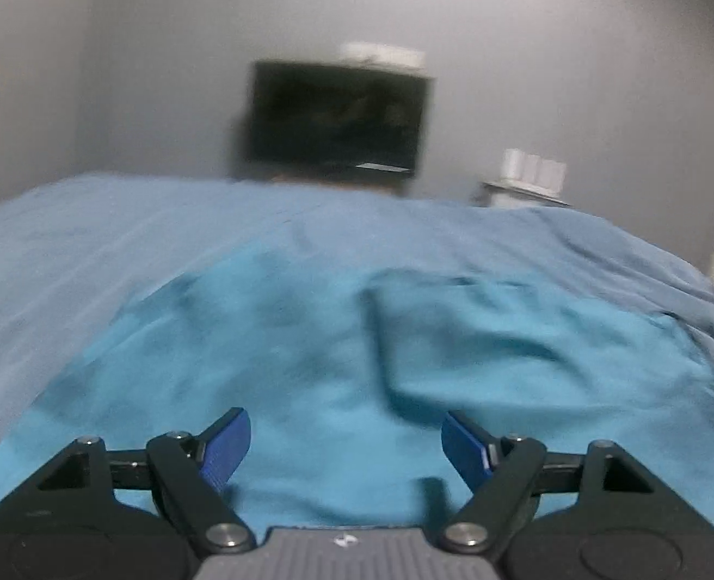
**Work out how far the point at (60, 186) is from the camera's viewpoint. No need to be exact. Write numbers in words.**
seventy centimetres

**Work out how far the dark TV @ (336, 119) is from the camera's viewpoint. No need to be exact. Write numbers in words.**
one hundred sixty-nine centimetres

**Work out how far the blue blanket @ (63, 261) is from the camera's viewpoint. No need to be exact. Write numbers in words.**
thirty-six centimetres

**Work out how far the teal garment @ (325, 370) is from the camera's viewpoint. No need to be exact. Write numbers in words.**
twenty-three centimetres

**Work out how far the point at (205, 137) is from the camera's viewpoint. No need to be exact. Write numbers in words.**
one hundred eighty-five centimetres

**Work out how far the point at (368, 4) is from the camera's viewpoint. No need to be exact. Write numbers in words.**
one hundred sixty-four centimetres

**Relative to the point at (446, 491), how far back does the point at (29, 217) sit? No need to be exact. Write numbers in words.**
thirty-one centimetres

**Range to the point at (276, 56)? No need to be exact. Write numbers in words.**
one hundred seventy-three centimetres

